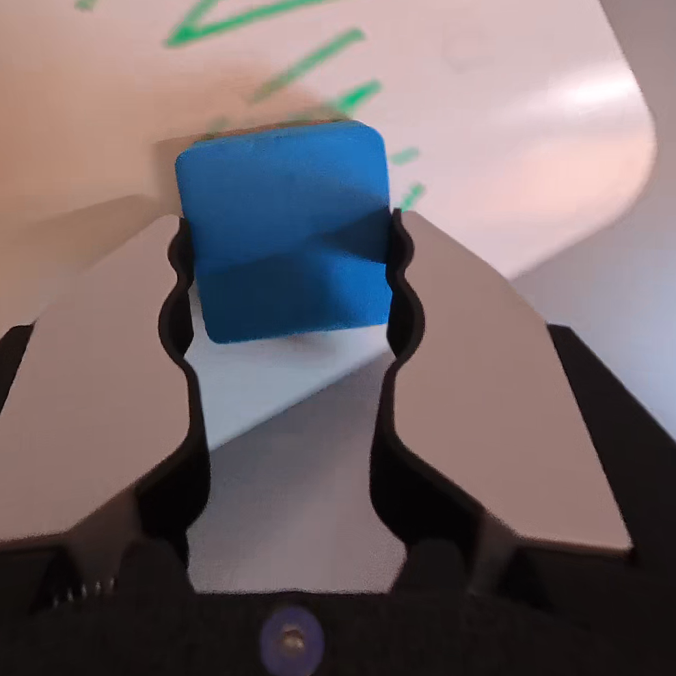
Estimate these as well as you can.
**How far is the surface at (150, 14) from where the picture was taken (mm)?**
123 mm

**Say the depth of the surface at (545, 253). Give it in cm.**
15.8 cm

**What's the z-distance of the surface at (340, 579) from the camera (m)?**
0.205 m

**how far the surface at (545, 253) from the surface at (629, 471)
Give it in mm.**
95 mm

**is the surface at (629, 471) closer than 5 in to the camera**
yes

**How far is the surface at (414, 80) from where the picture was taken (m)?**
0.135 m

